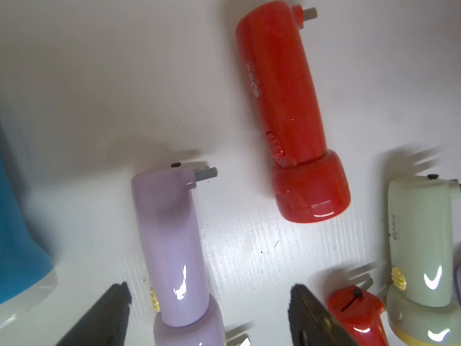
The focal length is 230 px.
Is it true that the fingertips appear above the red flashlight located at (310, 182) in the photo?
no
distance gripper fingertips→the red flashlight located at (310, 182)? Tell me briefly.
roughly 3.4 in
